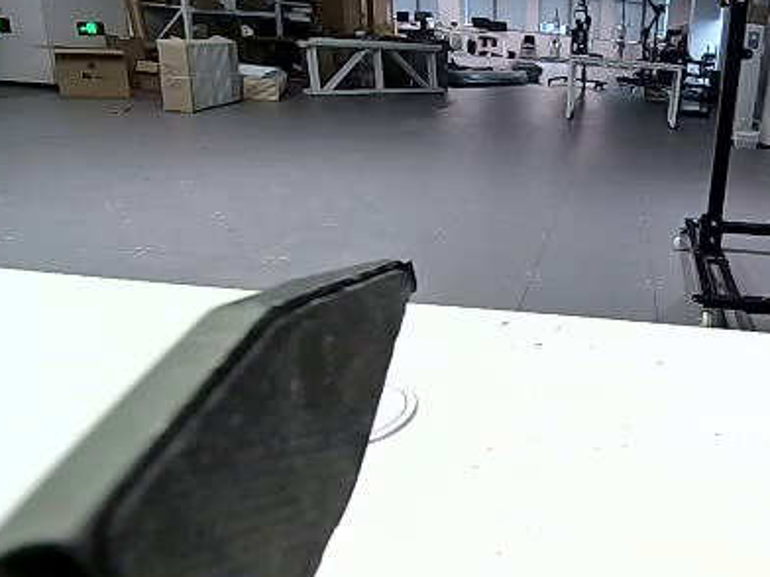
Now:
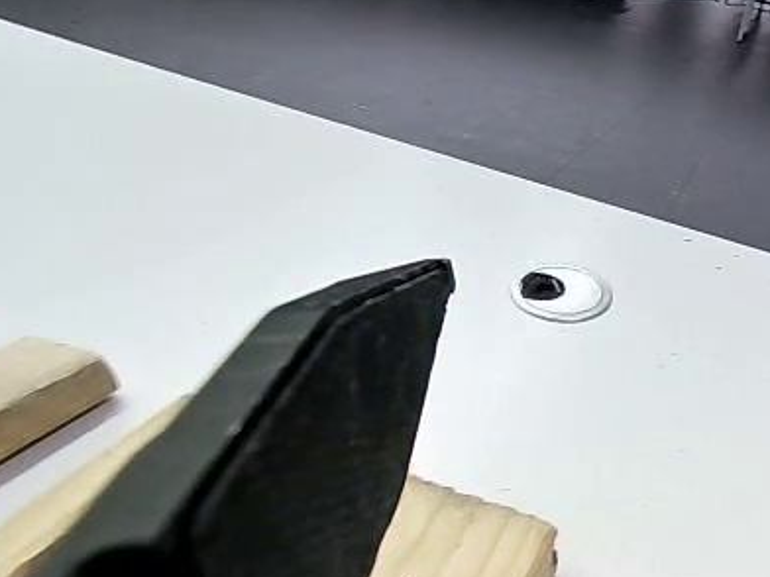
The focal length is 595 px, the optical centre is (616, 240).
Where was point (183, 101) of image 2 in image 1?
out of view
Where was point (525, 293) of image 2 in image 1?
hidden
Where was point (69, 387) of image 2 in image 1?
out of view
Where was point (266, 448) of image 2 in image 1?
on the gripper
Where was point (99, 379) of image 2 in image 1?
out of view
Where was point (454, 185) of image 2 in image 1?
hidden
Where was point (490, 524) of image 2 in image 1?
out of view
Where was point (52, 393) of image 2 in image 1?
out of view
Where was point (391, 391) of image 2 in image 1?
on the gripper
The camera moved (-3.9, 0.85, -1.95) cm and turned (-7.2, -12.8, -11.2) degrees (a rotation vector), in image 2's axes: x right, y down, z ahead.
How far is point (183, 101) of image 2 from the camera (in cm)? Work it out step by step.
In image 1: out of view, so can't triangulate
Depth ≈ 51.2 cm
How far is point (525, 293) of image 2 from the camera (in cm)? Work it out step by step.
In image 1: hidden, so can't triangulate
Depth ≈ 35.1 cm
